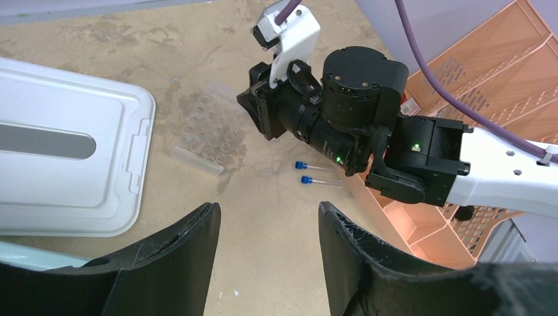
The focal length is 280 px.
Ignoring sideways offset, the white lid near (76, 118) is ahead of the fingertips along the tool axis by 20.3 centimeters.
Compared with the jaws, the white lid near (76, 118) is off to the left.
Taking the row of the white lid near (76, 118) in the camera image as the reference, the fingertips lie below it.
